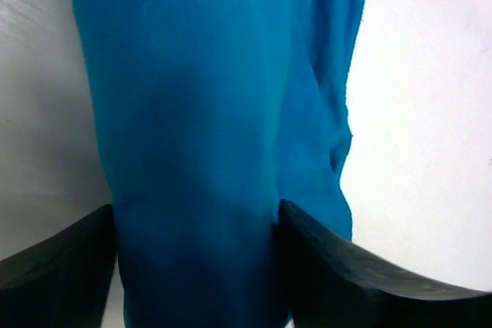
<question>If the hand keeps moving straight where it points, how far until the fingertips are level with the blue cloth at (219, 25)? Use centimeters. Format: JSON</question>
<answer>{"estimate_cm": 1.5}</answer>
